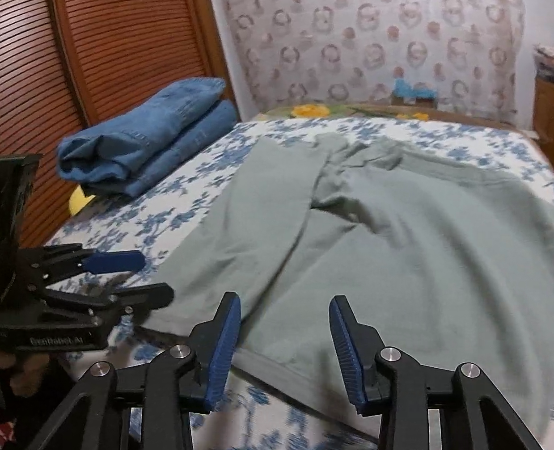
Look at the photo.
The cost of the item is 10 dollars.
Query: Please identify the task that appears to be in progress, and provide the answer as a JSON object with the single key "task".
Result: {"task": "folding or arranging a grey-green garment on a table"}
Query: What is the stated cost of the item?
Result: The stated cost of the item is 10 dollars.
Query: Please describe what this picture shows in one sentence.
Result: Black robotic grippers are positioned over a grey-green garment spread on a table with a blue and white floral cover, with folded blue denim to the left and a patterned curtain in the background.
Query: From the camera, how far is the pants seen at 403,246 in inches? Round it. Format: JSON
Result: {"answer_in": 7}
